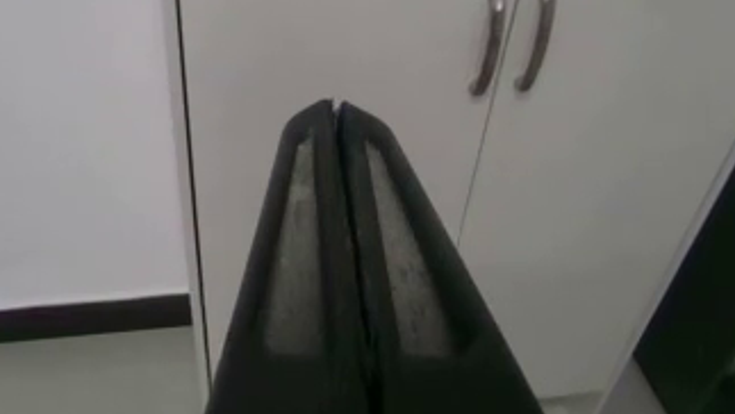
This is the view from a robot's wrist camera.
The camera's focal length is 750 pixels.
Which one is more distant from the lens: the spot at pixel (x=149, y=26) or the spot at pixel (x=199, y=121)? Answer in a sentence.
The spot at pixel (x=149, y=26) is further.
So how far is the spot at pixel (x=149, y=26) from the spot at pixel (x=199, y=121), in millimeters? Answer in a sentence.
I'd say 300 mm.
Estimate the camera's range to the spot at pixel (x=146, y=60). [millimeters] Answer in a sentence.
It's about 853 mm away.
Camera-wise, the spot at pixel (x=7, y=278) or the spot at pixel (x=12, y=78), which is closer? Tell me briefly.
the spot at pixel (x=12, y=78)
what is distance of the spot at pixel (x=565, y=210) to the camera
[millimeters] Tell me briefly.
Looks like 771 mm.
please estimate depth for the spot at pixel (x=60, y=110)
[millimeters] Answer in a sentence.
That's 875 mm.
